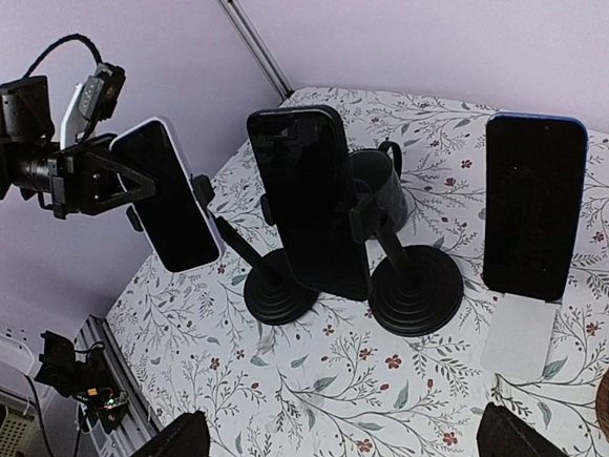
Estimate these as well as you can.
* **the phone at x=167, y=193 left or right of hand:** left
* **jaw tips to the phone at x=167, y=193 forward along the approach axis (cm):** 23.5
